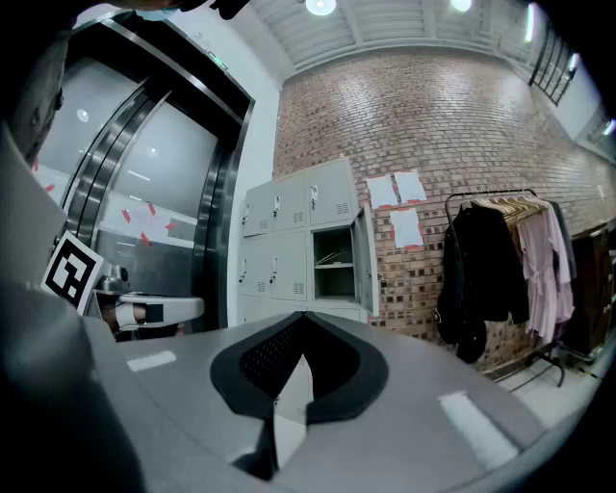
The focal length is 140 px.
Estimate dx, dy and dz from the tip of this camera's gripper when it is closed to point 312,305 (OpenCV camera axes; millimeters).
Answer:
(35, 308, 669)

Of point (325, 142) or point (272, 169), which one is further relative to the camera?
point (272, 169)

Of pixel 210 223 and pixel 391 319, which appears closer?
pixel 391 319

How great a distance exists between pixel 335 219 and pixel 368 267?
0.381 meters

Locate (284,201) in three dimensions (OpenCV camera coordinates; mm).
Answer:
(-162, -280, 1000)

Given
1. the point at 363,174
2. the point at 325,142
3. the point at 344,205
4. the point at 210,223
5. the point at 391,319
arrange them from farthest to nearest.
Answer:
the point at 325,142 > the point at 363,174 > the point at 210,223 > the point at 391,319 > the point at 344,205

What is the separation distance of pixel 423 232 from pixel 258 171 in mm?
1642

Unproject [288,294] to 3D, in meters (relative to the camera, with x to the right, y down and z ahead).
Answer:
(-0.116, 0.322, 0.853)

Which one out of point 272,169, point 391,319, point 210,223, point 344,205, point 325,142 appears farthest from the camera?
point 272,169

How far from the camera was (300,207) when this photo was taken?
3.057 ft

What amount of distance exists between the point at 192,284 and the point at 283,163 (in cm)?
159.8

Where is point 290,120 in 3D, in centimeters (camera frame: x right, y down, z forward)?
(-25.5, -179.4, 179.4)

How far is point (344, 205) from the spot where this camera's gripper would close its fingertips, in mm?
781

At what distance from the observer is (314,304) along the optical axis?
0.773 m

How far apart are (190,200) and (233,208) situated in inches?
14.25

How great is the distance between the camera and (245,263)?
1045mm

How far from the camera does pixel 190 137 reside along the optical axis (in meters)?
0.908

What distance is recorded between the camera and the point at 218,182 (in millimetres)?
1140

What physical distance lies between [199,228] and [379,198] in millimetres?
1483

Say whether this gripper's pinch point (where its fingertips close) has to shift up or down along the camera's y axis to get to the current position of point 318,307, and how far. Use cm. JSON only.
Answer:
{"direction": "down", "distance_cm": 31.2}

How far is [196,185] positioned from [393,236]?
5.382 ft

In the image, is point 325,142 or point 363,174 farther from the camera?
point 325,142

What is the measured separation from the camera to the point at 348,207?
79.6 centimetres

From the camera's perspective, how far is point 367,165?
47.34 inches

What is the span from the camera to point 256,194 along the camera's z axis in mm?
1126

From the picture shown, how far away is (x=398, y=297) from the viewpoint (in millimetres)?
928

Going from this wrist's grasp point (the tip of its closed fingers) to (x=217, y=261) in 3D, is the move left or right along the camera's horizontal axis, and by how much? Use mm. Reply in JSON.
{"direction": "left", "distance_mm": 639}
